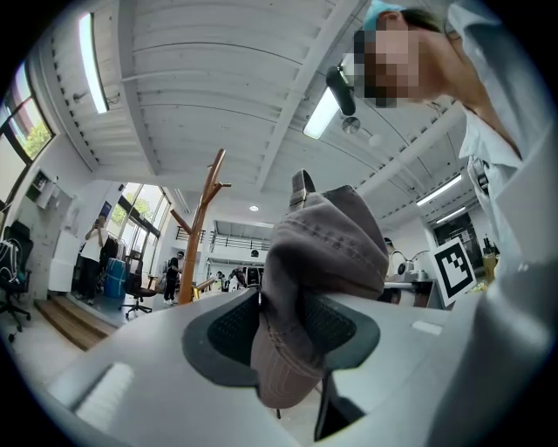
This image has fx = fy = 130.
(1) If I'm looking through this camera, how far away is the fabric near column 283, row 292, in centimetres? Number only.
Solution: 9.8
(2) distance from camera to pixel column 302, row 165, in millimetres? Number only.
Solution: 2036
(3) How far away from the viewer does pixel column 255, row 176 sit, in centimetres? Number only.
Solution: 225.2
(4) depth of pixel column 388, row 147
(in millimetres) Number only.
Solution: 1547
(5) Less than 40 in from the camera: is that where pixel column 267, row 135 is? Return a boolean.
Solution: False
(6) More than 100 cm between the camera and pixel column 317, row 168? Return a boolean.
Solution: True
